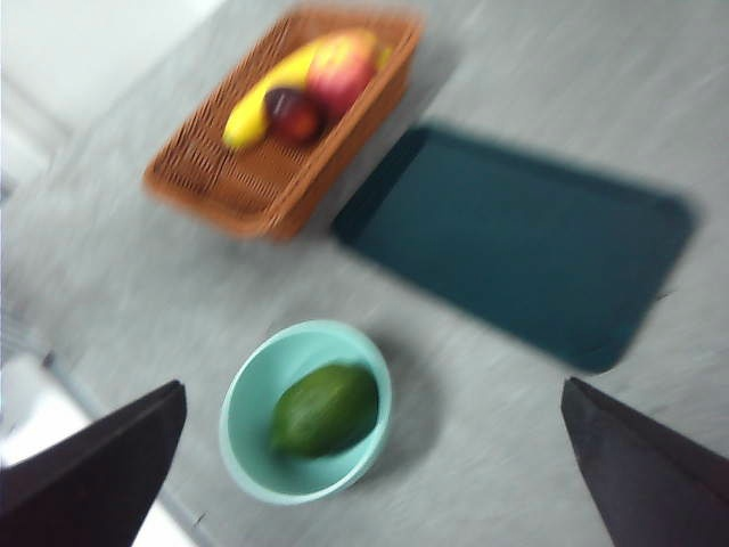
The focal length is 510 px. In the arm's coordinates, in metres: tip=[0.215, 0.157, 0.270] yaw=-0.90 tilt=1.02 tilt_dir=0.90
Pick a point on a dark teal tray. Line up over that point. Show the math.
Dark teal tray: at (518, 242)
Where the gripper would land: (516, 541)
Error right in the image: about 0.037 m
Error up in the image: about 0.216 m
Image right, in the arm's axes = (cos(yaw), sin(yaw)) = (cos(-0.90), sin(-0.90)) = (0.622, -0.783)
Image up, in the arm's axes = (-sin(yaw), cos(yaw)) = (0.783, 0.622)
Move = error right * image right + error up * image up = 0.037 * (0.622, -0.783) + 0.216 * (0.783, 0.622) = (0.192, 0.105) m
Goal = tip + move = (0.215, 0.157) + (0.192, 0.105) = (0.407, 0.262) m
Distance to move = sqrt(0.192^2 + 0.105^2) = 0.219 m
Lined up to begin with (within 0.02 m)? 0.219 >= 0.02, so no
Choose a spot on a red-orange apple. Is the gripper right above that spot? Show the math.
Red-orange apple: at (341, 70)
Where the gripper would land: (516, 541)
Error right in the image: about -0.094 m
Error up in the image: about 0.405 m
Image right, in the arm's axes = (cos(yaw), sin(yaw)) = (cos(-0.90), sin(-0.90)) = (0.622, -0.783)
Image up, in the arm's axes = (-sin(yaw), cos(yaw)) = (0.783, 0.622)
Move = error right * image right + error up * image up = -0.094 * (0.622, -0.783) + 0.405 * (0.783, 0.622) = (0.259, 0.326) m
Goal = tip + move = (0.215, 0.157) + (0.259, 0.326) = (0.474, 0.483) m
Distance to move = sqrt(0.259^2 + 0.326^2) = 0.416 m
Lined up (within 0.02 m)? 0.416 >= 0.02, so no
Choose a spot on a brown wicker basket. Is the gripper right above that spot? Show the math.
Brown wicker basket: at (286, 122)
Where the gripper would land: (516, 541)
Error right in the image: about -0.160 m
Error up in the image: about 0.375 m
Image right, in the arm's axes = (cos(yaw), sin(yaw)) = (cos(-0.90), sin(-0.90)) = (0.622, -0.783)
Image up, in the arm's axes = (-sin(yaw), cos(yaw)) = (0.783, 0.622)
Move = error right * image right + error up * image up = -0.160 * (0.622, -0.783) + 0.375 * (0.783, 0.622) = (0.194, 0.359) m
Goal = tip + move = (0.215, 0.157) + (0.194, 0.359) = (0.409, 0.516) m
Distance to move = sqrt(0.194^2 + 0.359^2) = 0.408 m
Lined up (within 0.02 m)? 0.408 >= 0.02, so no
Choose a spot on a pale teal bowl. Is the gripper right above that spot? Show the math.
Pale teal bowl: at (255, 413)
Where the gripper would land: (516, 541)
Error right in the image: about -0.167 m
Error up in the image: about 0.084 m
Image right, in the arm's axes = (cos(yaw), sin(yaw)) = (cos(-0.90), sin(-0.90)) = (0.622, -0.783)
Image up, in the arm's axes = (-sin(yaw), cos(yaw)) = (0.783, 0.622)
Move = error right * image right + error up * image up = -0.167 * (0.622, -0.783) + 0.084 * (0.783, 0.622) = (-0.038, 0.183) m
Goal = tip + move = (0.215, 0.157) + (-0.038, 0.183) = (0.177, 0.340) m
Distance to move = sqrt((-0.038)^2 + 0.183^2) = 0.187 m
Lined up (within 0.02 m)? 0.187 >= 0.02, so no
